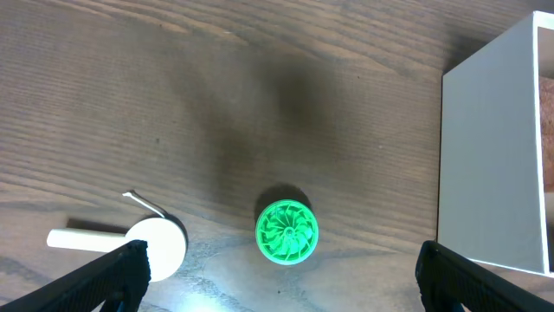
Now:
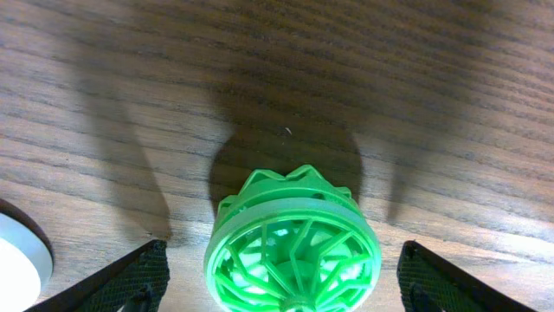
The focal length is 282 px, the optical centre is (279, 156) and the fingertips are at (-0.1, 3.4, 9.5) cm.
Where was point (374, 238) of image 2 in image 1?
[310, 213]
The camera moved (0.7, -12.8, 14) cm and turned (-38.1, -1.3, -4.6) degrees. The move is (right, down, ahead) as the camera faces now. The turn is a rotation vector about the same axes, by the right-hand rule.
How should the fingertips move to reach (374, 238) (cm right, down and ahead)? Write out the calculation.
Same point in image 1: (310, 213)
Lens distortion: small
Without the rotation = (310, 213) rotated by (38.1, 1.3, 4.6) degrees = (323, 17)
Parallax in y = 17 − 238 = -221 px
Pixels from centre = 17 − 156 = -139 px
Depth = (focal length × move down − pixels from centre × move ahead) / parallax = (282 × (-12.8) − (-139) × 14) / (-221) = (-3609.6 − (-1946)) / (-221) = -1663.6 / (-221) = 7.5 cm
Right of the camera = (x − centre x) × depth / focal length = (374 − 279) × 7.5 / 282 = 2.5 cm
Down from the camera = (y − centre y) × depth / focal length = (238 − 156) × 7.5 / 282 = 2.2 cm
From the fingertips = (right, down, depth) − fingertips = (2.5, 2.2, 7.5) − (-0.1, 3.4, 9.5) = (2.6, -1.2, -2.0) cm
Between the fingers? no
